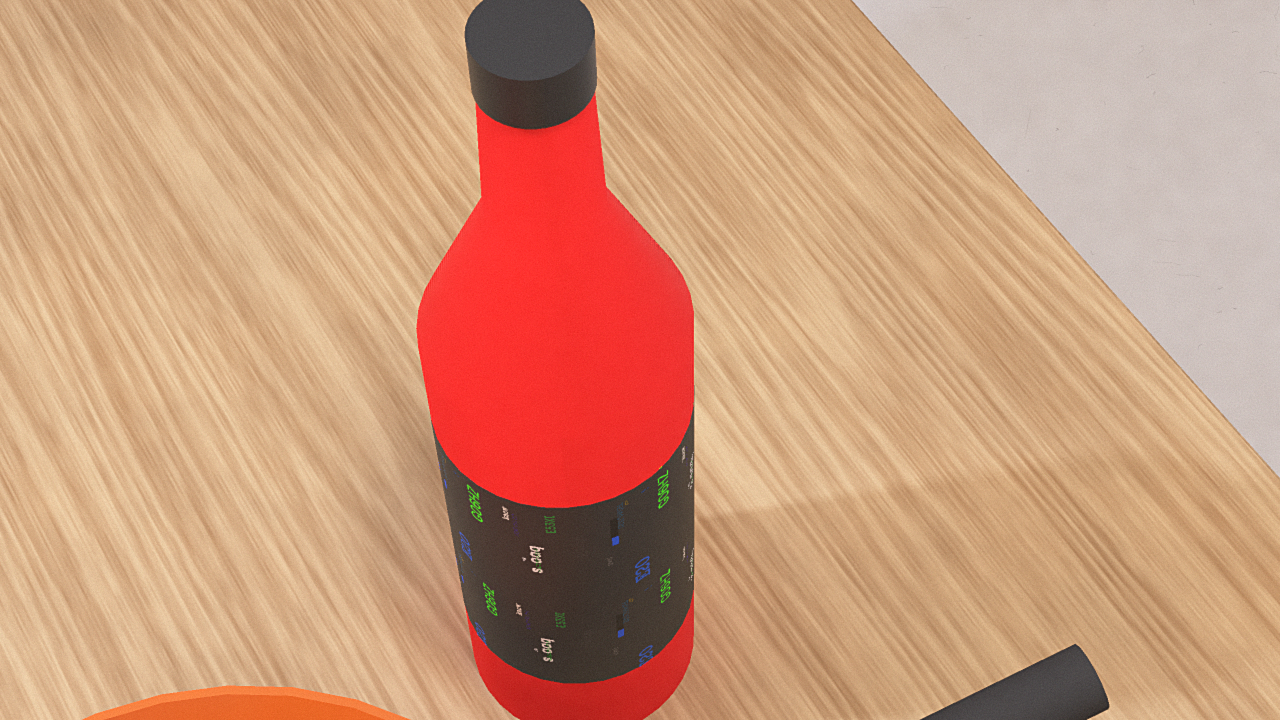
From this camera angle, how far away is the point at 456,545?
2.209 feet

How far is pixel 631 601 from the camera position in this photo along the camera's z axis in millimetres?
665

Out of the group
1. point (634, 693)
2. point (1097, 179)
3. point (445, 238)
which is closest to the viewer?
point (634, 693)

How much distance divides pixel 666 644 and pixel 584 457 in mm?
136

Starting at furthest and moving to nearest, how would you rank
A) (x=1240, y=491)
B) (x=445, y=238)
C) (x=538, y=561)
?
(x=445, y=238), (x=1240, y=491), (x=538, y=561)

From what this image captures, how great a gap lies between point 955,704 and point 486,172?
240 mm

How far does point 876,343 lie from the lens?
821mm

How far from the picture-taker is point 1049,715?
2.165 feet

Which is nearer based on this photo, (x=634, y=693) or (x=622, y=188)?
(x=634, y=693)

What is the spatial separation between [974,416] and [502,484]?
0.253 meters

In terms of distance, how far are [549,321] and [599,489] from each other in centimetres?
6.5

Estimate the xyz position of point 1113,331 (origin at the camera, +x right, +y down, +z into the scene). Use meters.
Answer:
(0.177, -0.011, 0.822)

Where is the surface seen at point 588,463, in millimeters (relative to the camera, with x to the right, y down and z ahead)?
(-14, 28, 593)

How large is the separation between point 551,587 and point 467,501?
40mm

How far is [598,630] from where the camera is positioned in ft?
2.206

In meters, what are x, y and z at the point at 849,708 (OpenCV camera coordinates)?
(0.070, 0.117, 0.738)

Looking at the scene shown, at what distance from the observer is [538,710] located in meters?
0.723

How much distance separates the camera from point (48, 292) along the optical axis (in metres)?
0.842

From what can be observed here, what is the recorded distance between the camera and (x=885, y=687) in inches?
29.20

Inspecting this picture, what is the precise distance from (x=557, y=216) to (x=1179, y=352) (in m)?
1.234

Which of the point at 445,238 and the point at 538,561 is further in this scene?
the point at 445,238

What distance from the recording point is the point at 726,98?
89.0 centimetres
